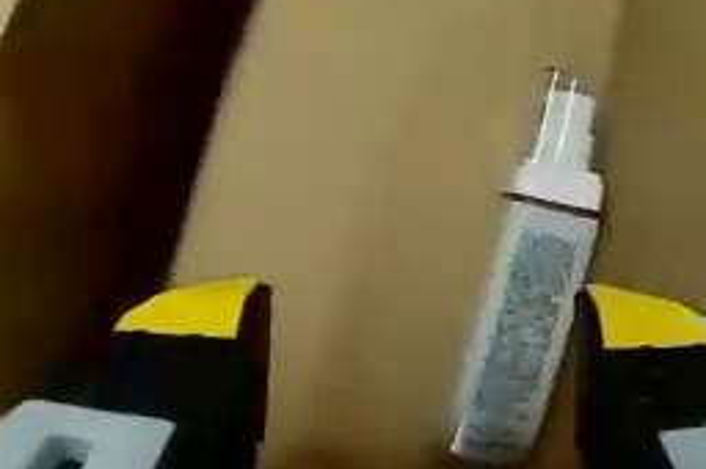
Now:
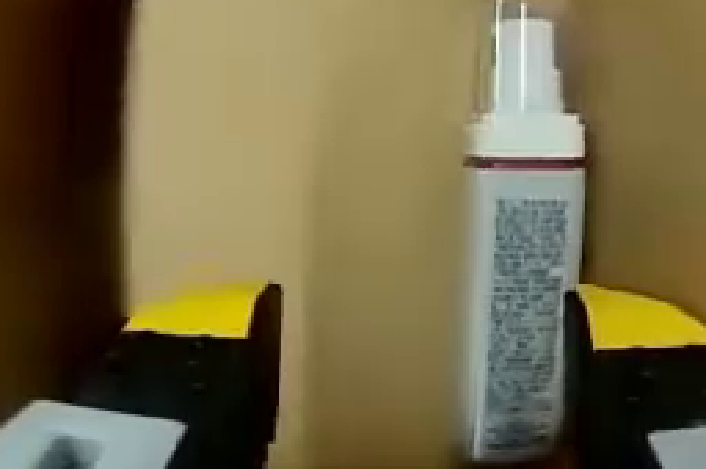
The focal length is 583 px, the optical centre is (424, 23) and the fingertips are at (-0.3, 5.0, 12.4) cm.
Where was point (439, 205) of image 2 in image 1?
[474, 227]
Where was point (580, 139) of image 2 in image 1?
[598, 195]
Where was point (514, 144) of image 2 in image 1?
[545, 189]
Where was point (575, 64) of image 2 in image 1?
[604, 135]
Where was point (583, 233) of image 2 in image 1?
[586, 271]
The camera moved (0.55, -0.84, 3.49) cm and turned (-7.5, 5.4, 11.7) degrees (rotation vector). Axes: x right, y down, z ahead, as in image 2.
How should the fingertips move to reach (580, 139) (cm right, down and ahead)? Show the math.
Same point in image 1: (598, 195)
Lens distortion: too large to triangulate
Depth by eye ≈ 13.3 cm
Right of the camera ≈ 3.7 cm
Down from the camera ≈ 2.8 cm
Offset = (right, down, depth) − fingertips = (3.7, 2.8, 13.3) − (-0.3, 5.0, 12.4) = (4.0, -2.2, 0.9) cm
Is that point where the fingertips would close? no
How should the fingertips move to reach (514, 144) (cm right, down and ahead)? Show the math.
Same point in image 1: (545, 189)
Lens distortion: small
With the camera's turn undone = (545, 189) rotated by (7.5, -5.4, -11.7) degrees = (509, 86)
Parallax in y = 86 − 144 = -58 px
Pixels from centre = 86 − 23 = 63 px
Depth = (focal length × move down − pixels from centre × move ahead) ÷ parallax = (583 × (-0.84) − 63 × 3.49) ÷ (-58) = (-489.72 − 219.87) ÷ (-58) = -709.59 ÷ (-58) = 12.2 cm
Right of the camera = (x − centre x) × depth ÷ focal length = (514 − 424) × 12.2 ÷ 583 = 1.9 cm
Down from the camera = (y − centre y) × depth ÷ focal length = (144 − 23) × 12.2 ÷ 583 = 2.5 cm
Offset = (right, down, depth) − fingertips = (1.9, 2.5, 12.2) − (-0.3, 5.0, 12.4) = (2.2, -2.5, -0.2) cm
Is that point where the fingertips would close? no
